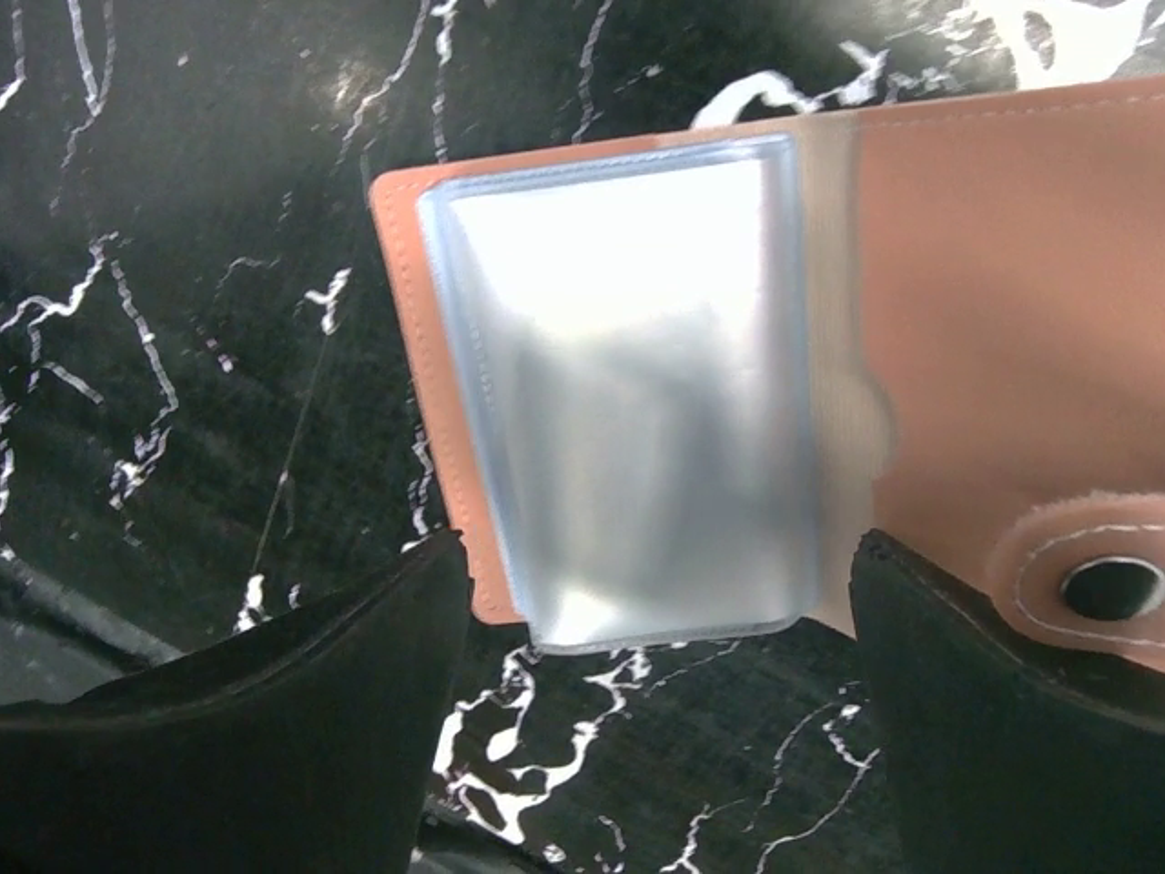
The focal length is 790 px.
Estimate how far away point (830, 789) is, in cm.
20.1
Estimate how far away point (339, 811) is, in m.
0.09
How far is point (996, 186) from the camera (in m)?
0.10
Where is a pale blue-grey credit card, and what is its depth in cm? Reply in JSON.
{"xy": [621, 383], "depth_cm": 15.5}
